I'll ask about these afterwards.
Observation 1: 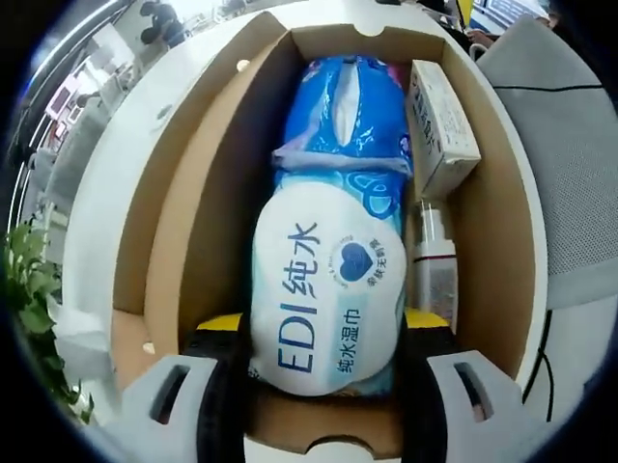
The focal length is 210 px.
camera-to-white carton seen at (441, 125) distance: 103 millimeters.
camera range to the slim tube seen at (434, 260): 113 millimeters.
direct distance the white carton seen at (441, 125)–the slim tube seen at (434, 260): 87 millimeters.
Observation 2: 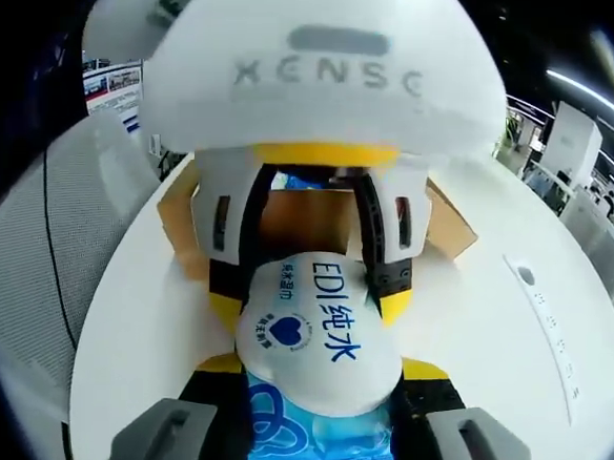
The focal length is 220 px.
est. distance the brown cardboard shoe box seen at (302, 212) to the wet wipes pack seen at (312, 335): 93 millimeters.
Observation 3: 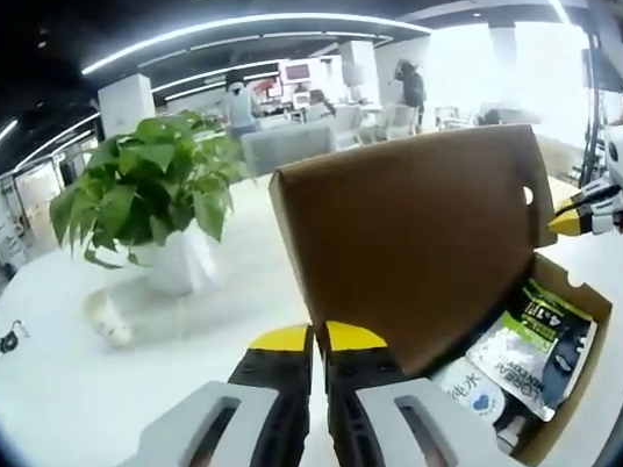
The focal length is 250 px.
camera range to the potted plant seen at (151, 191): 282 millimeters.
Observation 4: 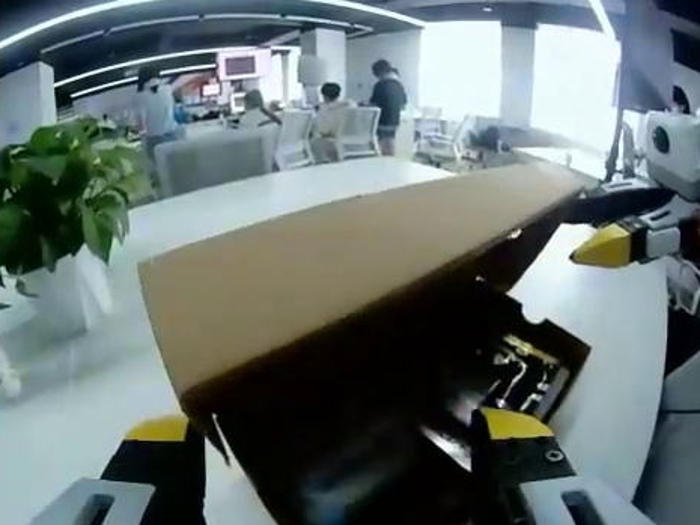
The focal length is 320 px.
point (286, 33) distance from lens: 5199 millimeters.
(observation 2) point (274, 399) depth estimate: 66 millimeters.
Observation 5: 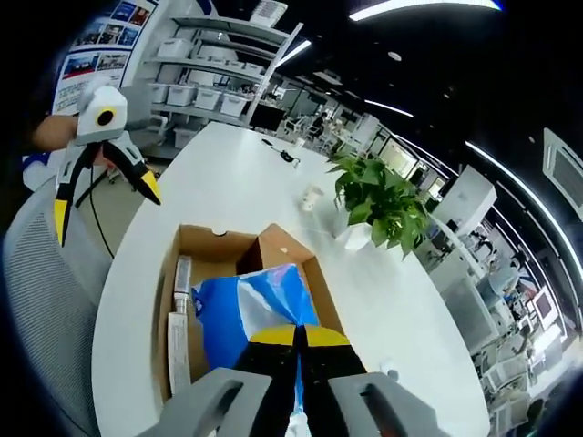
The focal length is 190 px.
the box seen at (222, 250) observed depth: 356 millimeters.
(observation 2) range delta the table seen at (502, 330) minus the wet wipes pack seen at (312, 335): 63 millimeters.
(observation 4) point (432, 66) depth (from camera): 4716 millimeters.
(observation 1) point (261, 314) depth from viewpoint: 89 millimeters.
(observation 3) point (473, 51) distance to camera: 3087 millimeters.
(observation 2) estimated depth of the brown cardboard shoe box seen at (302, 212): 160 millimeters.
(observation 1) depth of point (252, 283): 100 millimeters.
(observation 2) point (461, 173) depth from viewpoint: 465 millimeters.
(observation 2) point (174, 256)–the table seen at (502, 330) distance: 375 millimeters.
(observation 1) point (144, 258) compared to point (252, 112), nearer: Point (252, 112).
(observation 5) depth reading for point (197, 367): 208 millimeters.
